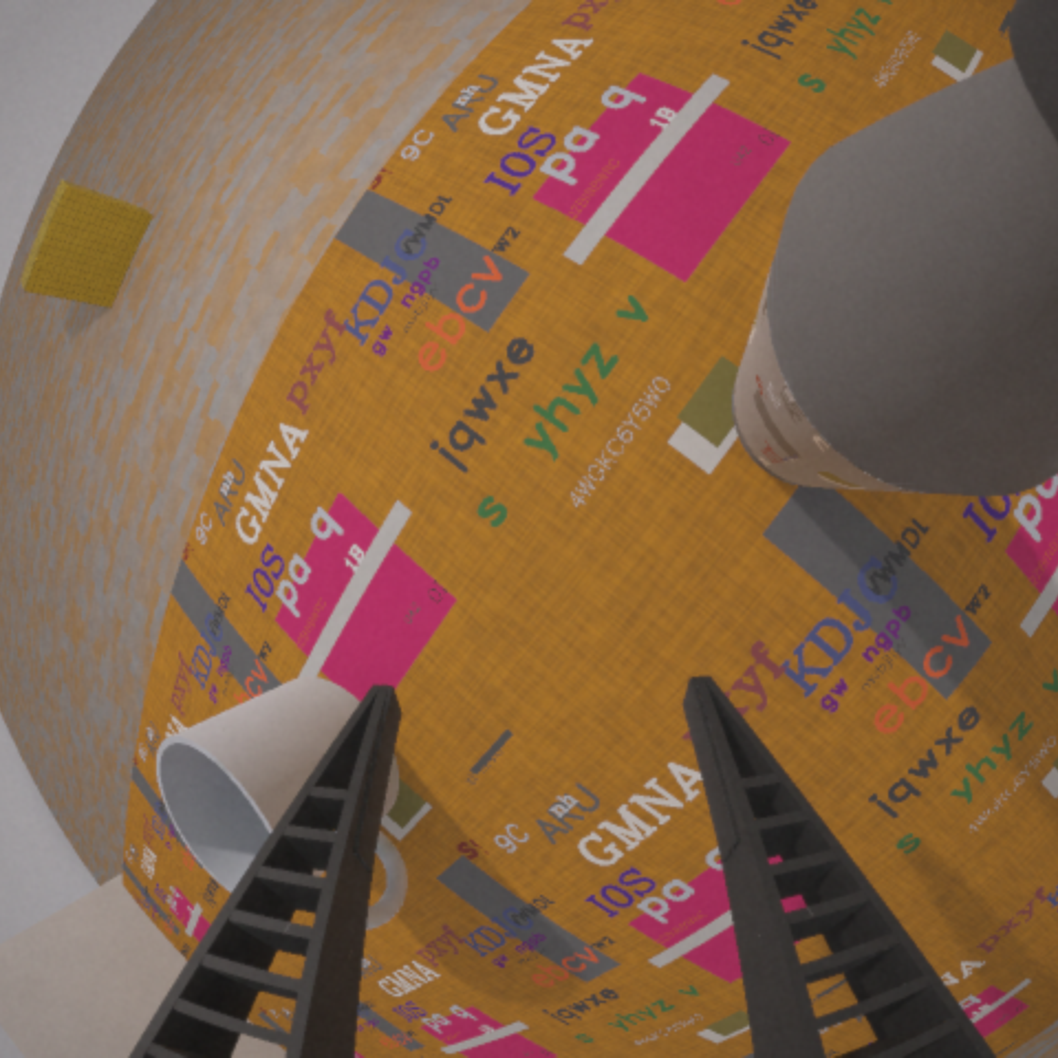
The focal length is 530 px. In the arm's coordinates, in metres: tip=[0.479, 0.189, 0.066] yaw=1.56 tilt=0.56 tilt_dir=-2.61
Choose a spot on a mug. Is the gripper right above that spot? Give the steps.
Mug: pixel (270, 776)
Going straight down, the gripper lands at: (612, 605)
Error right in the image ≈ -0.116 m
Error up in the image ≈ -0.060 m
Image right, in the arm's axes = (cos(yaw), sin(yaw)) = (cos(1.56), sin(1.56)) = (0.011, 1.000)
Image up, in the arm's axes = (-sin(yaw), cos(yaw)) = (-1.000, 0.011)
Move = error right × image right + error up × image up = -0.116 × (0.011, 1.000) + (-0.060) × (-1.000, 0.011) = (0.059, -0.117) m
Target = tip + move = (0.479, 0.189) + (0.059, -0.117) = (0.538, 0.072) m
Distance to move = √(0.059² + (-0.117)²) = 0.131 m
Lined up (within 0.02 m)? 0.131 ≥ 0.02, so no
